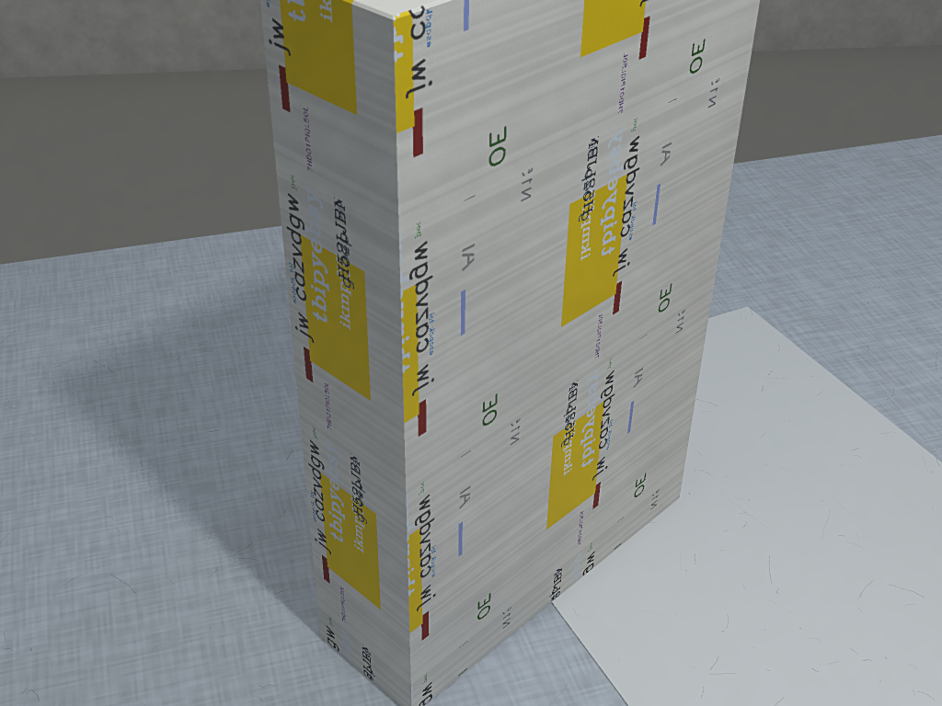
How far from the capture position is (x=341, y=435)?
42.6cm

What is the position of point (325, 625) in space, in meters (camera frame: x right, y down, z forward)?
(-0.063, 0.119, 0.509)

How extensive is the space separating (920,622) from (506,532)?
0.202 meters

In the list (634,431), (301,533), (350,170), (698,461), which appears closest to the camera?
(350,170)

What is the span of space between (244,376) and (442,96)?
36.7 cm

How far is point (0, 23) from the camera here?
10.006 ft

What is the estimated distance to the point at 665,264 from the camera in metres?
0.476

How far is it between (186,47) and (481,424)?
2952mm

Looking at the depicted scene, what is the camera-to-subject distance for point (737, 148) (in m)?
2.853

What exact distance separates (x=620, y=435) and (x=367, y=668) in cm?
14.8

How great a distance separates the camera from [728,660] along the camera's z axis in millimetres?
511

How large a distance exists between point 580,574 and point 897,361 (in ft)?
0.877

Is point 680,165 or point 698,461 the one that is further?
point 698,461

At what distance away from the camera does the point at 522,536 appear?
488mm

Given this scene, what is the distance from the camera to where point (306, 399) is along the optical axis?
1.422ft

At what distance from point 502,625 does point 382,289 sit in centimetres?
20.3

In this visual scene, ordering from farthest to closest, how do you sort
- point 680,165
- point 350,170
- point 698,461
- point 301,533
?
point 698,461, point 301,533, point 680,165, point 350,170

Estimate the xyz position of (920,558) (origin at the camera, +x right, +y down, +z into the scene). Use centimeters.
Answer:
(21.6, 9.9, 56.2)

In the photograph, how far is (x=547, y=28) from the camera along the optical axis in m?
0.358

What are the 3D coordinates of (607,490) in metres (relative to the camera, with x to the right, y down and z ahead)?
(0.062, 0.062, 0.528)

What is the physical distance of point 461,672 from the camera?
0.500 metres

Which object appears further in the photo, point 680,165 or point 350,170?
point 680,165

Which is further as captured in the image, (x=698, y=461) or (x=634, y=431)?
(x=698, y=461)
